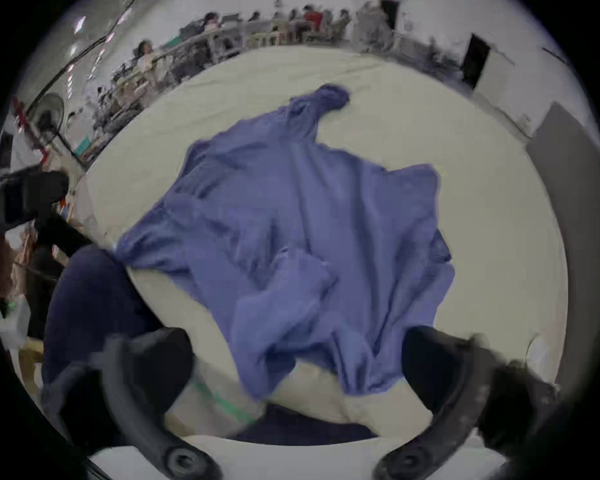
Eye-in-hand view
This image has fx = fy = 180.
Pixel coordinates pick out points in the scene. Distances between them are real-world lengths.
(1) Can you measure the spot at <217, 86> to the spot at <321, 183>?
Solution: Roughly 64.4 cm in a straight line.
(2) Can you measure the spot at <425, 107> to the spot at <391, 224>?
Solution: Roughly 51.2 cm in a straight line.
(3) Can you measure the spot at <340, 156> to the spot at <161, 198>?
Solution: Roughly 30.7 cm in a straight line.
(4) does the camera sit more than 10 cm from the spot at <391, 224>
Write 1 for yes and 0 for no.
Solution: 1
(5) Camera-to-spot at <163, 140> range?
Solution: 35.2 cm, roughly.
